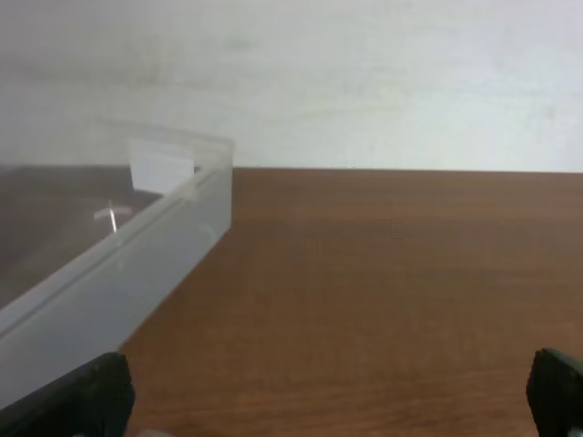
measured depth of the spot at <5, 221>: 49 centimeters.
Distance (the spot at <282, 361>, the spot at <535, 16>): 54 centimeters.
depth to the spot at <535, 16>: 53 centimeters.
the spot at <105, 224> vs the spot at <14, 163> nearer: The spot at <105, 224>.
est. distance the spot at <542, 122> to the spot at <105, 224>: 61 centimeters.
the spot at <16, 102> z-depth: 58 centimeters.
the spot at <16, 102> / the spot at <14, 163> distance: 9 centimeters.
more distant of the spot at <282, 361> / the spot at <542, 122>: The spot at <542, 122>.
